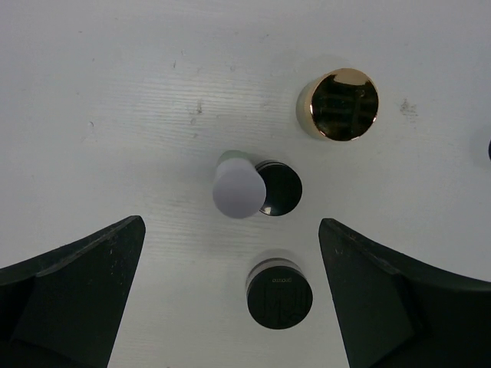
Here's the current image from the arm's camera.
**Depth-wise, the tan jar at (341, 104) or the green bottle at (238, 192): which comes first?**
The green bottle is nearer.

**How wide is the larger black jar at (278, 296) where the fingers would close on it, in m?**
I'd estimate 0.059 m.

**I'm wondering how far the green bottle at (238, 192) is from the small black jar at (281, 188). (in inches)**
Roughly 3.7 in.

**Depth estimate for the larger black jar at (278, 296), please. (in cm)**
The depth is 27.7 cm.

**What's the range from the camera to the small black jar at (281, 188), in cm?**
The camera is 25.2 cm from the small black jar at (281, 188).

